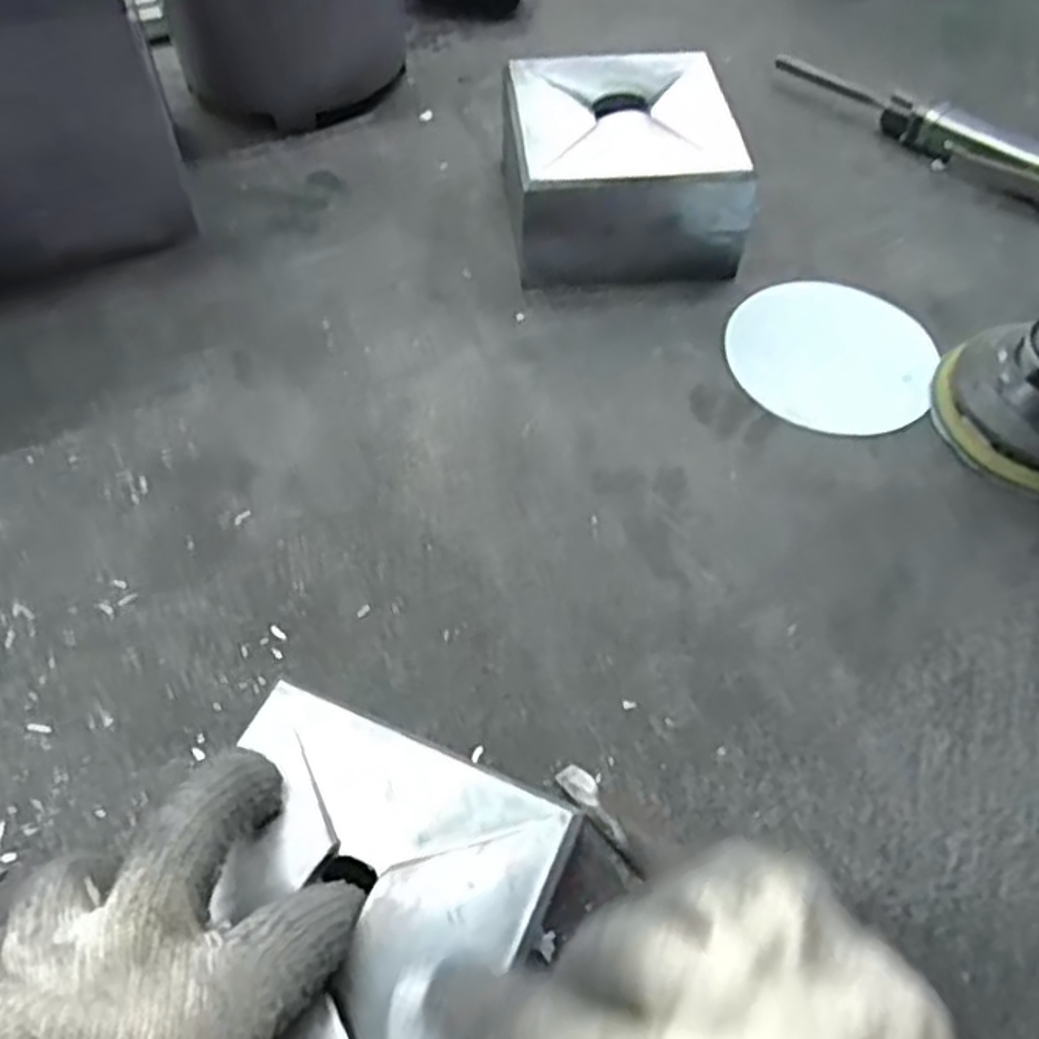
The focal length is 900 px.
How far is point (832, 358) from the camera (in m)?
0.50
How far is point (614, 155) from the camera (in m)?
0.51
